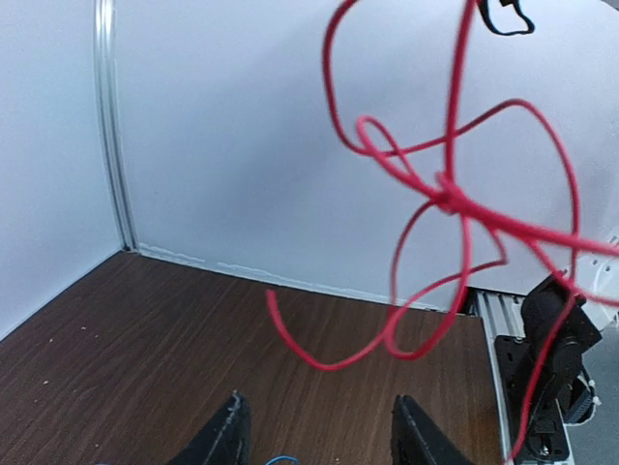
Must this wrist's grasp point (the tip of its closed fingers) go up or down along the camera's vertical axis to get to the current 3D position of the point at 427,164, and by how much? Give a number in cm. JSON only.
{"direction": "up", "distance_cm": 16.6}

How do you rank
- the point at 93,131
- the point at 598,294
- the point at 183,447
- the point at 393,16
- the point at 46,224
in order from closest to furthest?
the point at 598,294, the point at 183,447, the point at 393,16, the point at 46,224, the point at 93,131

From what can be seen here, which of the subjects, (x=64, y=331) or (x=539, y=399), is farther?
(x=64, y=331)

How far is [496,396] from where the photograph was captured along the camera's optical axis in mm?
320

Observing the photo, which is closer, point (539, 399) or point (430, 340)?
point (539, 399)

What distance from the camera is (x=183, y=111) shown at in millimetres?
506

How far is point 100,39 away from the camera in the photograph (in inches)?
17.93

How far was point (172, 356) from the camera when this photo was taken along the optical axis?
0.372m

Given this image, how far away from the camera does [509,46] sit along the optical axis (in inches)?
13.24

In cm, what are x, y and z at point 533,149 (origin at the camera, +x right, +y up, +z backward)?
(31.3, 13.4, -38.9)

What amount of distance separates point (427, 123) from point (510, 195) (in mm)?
166

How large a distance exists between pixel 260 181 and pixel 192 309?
0.231m

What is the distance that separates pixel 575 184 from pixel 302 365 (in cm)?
48.1

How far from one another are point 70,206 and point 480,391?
0.733 m

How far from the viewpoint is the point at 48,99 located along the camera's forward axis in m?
0.399

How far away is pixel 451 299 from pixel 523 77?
1.227 ft

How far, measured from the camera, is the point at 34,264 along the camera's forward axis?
428mm

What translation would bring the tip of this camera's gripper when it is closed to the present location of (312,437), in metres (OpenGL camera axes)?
(-0.006, -0.142, -0.195)

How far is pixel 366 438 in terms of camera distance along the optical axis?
287 mm

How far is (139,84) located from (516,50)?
2.071 feet

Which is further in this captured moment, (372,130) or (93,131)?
(93,131)

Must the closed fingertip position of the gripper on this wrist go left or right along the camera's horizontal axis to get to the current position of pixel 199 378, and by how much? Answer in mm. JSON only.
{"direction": "left", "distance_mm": 142}

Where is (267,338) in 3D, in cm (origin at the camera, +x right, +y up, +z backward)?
(-6.7, -12.8, -41.7)

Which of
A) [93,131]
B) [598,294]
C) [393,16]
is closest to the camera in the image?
[598,294]

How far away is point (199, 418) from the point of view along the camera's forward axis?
297 mm

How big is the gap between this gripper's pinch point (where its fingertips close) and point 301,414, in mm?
256

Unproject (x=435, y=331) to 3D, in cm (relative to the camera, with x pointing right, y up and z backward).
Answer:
(16.6, -12.6, -42.8)
